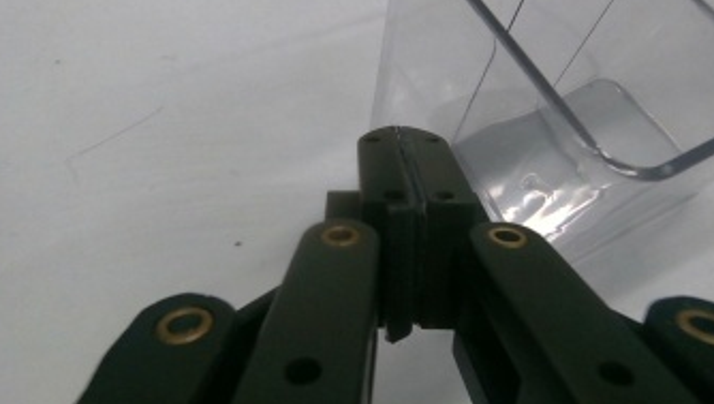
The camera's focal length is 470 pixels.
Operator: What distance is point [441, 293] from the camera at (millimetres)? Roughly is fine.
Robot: Approximately 90 mm.
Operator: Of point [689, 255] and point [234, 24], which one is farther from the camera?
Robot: Point [234, 24].
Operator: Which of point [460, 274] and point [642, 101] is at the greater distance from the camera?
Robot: Point [642, 101].
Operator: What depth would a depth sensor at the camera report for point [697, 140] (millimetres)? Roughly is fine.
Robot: Approximately 189 mm.
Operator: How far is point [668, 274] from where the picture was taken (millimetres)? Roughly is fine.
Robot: Approximately 161 mm.
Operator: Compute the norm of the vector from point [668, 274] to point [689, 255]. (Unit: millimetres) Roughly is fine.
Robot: Approximately 13 mm.
